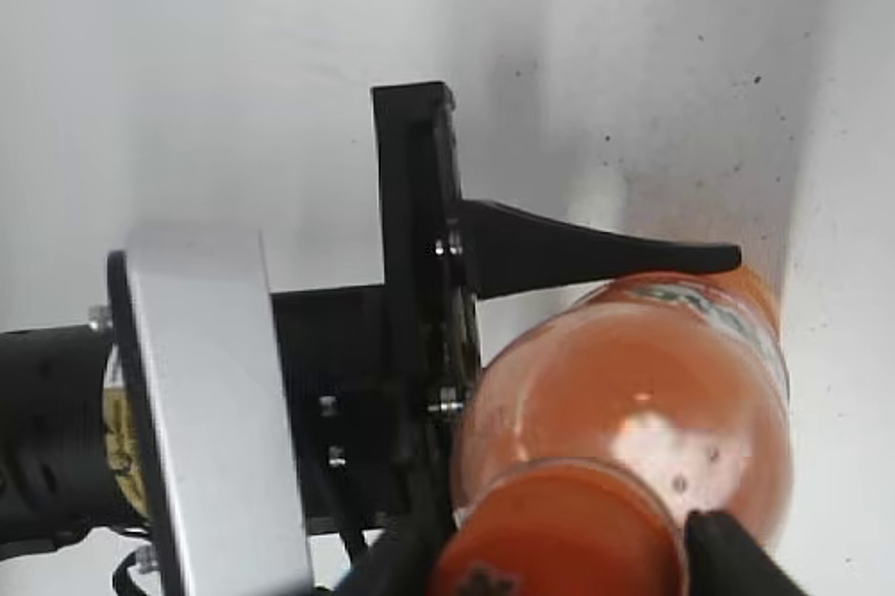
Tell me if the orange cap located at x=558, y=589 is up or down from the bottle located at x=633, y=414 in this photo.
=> down
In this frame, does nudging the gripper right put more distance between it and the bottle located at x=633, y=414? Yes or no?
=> no
